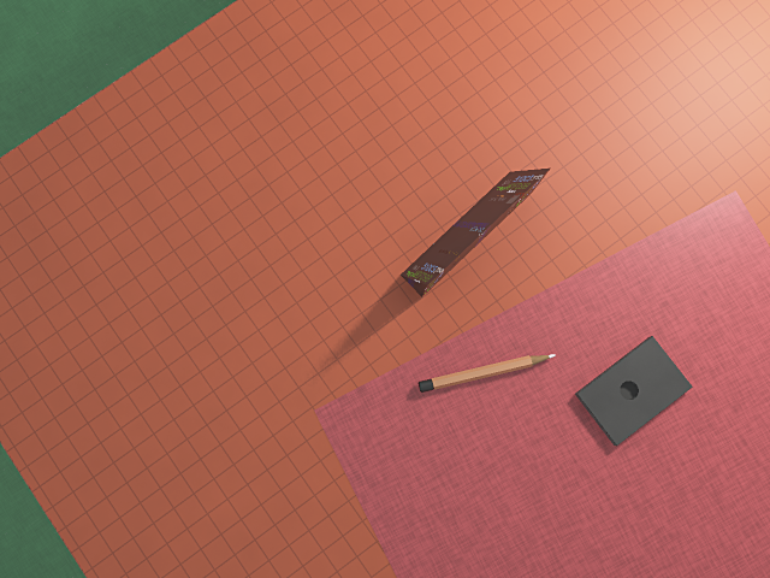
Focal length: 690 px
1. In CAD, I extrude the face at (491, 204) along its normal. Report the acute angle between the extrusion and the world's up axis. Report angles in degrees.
69 deg
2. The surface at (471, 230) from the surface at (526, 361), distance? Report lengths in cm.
12.5 centimeters
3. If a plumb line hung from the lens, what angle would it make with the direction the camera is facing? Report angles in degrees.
8 deg
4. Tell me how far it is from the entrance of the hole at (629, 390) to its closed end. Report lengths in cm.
0.6 centimeters
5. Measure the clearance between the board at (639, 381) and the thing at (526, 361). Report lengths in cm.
3.7 centimeters
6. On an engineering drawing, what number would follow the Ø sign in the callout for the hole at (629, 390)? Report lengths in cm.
1.6 centimeters
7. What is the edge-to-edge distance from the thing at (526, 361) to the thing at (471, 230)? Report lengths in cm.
7.2 centimeters
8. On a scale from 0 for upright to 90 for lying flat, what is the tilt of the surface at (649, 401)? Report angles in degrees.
90 deg
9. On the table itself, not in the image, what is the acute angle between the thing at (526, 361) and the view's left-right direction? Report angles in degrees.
13 deg
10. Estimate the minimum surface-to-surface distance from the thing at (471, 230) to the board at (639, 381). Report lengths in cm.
15.3 centimeters
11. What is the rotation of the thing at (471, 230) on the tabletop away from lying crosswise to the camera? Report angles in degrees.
44 deg
